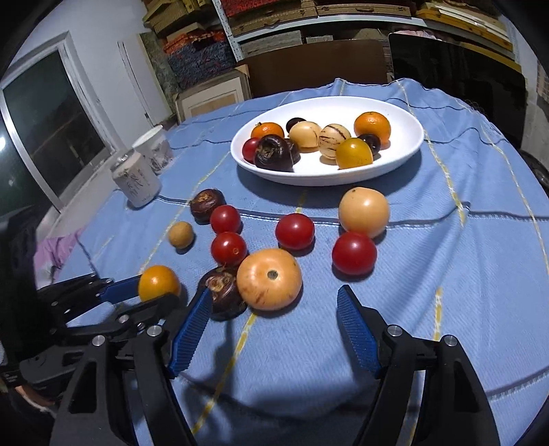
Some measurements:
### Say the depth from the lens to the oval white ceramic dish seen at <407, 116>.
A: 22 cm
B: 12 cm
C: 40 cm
A: 22 cm

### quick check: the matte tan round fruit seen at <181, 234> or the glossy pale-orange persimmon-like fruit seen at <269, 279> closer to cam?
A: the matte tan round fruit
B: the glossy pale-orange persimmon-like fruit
B: the glossy pale-orange persimmon-like fruit

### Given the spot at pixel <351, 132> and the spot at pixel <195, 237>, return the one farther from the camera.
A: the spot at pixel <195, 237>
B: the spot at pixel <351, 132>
B: the spot at pixel <351, 132>

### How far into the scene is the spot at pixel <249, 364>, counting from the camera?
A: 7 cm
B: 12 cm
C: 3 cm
B: 12 cm

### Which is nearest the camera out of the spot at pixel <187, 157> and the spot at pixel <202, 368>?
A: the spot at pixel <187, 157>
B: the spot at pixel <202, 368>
B: the spot at pixel <202, 368>

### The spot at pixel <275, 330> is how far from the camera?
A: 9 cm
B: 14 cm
B: 14 cm

